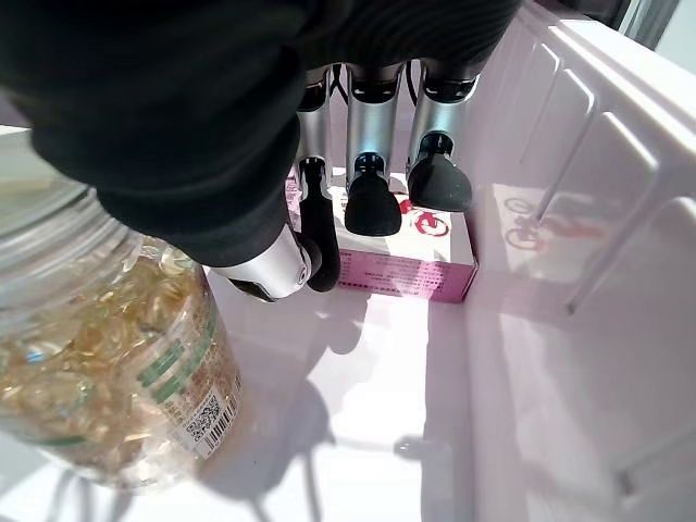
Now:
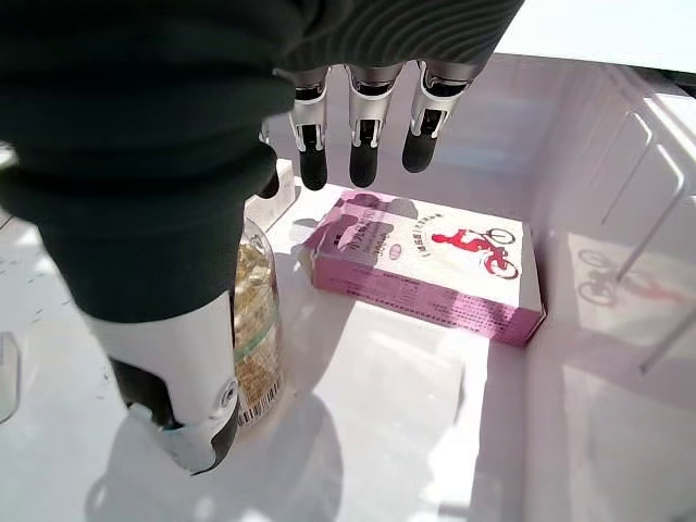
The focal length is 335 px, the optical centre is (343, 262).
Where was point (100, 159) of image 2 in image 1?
on the gripper
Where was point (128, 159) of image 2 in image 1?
on the gripper
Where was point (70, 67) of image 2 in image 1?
on the gripper
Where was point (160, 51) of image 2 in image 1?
on the gripper
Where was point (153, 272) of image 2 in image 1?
on the gripper
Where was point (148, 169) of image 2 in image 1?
on the gripper
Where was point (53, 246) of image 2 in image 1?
on the gripper
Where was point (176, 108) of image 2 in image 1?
on the gripper
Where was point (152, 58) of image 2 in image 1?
on the gripper
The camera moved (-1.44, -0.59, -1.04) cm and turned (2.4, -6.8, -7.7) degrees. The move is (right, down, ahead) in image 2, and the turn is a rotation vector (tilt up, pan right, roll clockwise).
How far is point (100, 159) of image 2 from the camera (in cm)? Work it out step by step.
In image 1: it moves with the camera, so can't triangulate
Depth ≈ 4.2 cm
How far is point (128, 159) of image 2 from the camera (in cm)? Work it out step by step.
In image 1: it moves with the camera, so can't triangulate
Depth ≈ 4.2 cm
